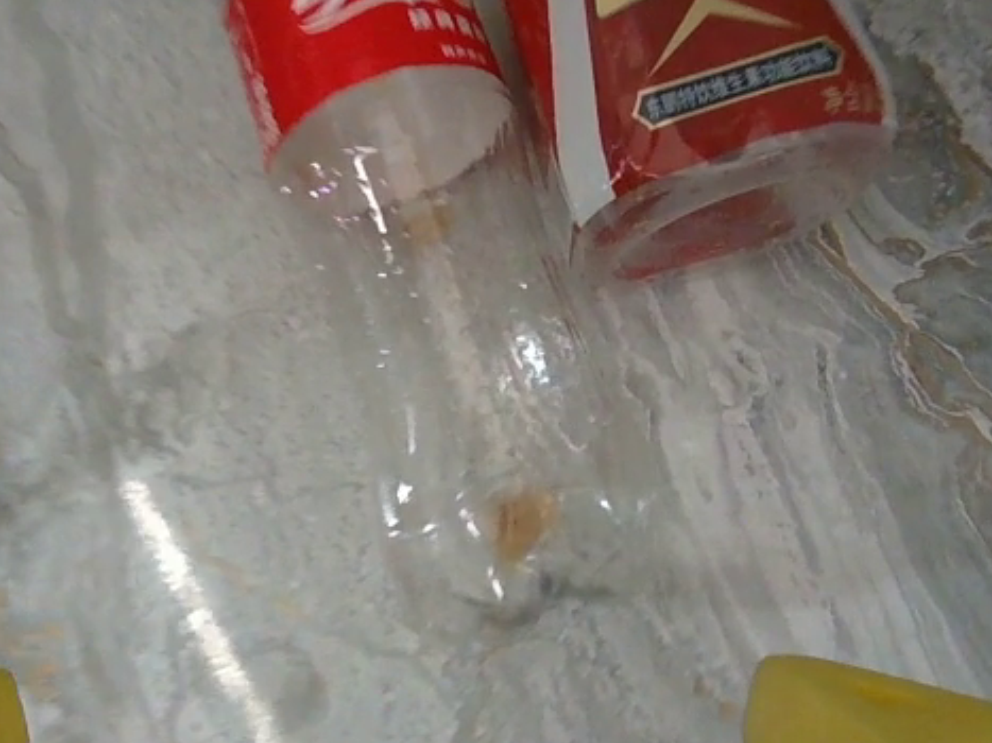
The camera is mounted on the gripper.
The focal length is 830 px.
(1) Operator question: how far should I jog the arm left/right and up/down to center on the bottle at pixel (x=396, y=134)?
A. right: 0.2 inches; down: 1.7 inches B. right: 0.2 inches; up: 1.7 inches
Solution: B
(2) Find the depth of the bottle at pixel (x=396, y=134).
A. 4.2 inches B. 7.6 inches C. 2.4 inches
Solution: B
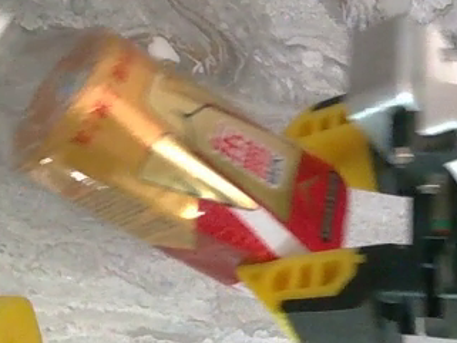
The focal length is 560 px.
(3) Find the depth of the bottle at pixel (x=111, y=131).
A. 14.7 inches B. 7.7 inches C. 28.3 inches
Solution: B
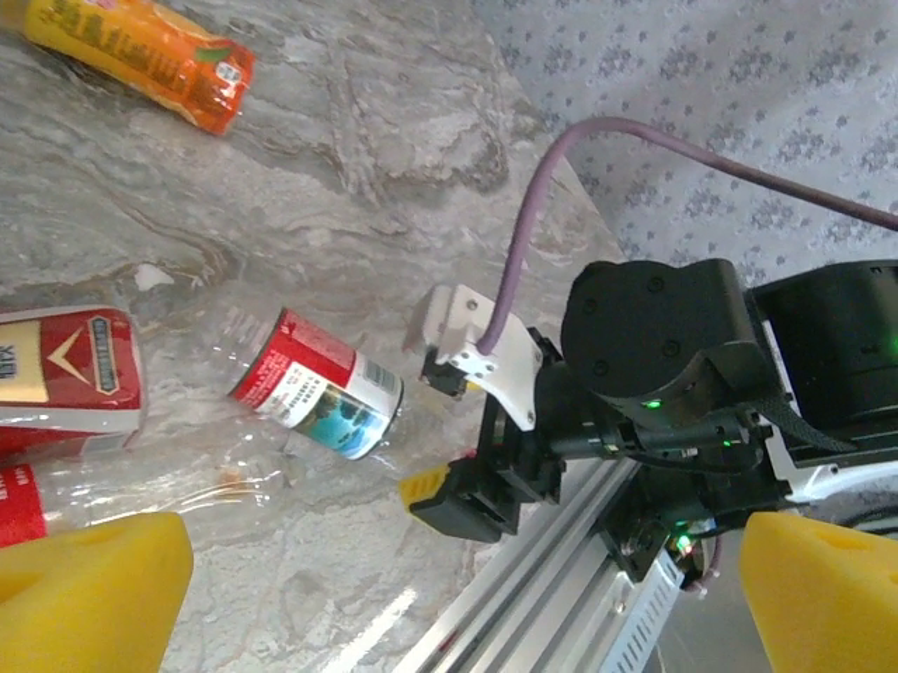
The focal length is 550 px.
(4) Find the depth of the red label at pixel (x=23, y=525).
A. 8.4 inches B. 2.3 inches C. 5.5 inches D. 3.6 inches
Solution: A
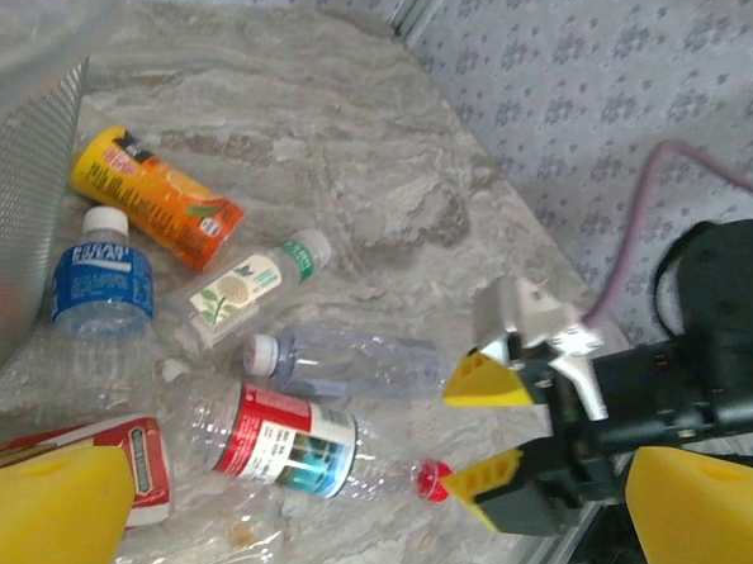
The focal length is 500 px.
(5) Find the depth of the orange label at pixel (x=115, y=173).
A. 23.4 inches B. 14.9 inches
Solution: B
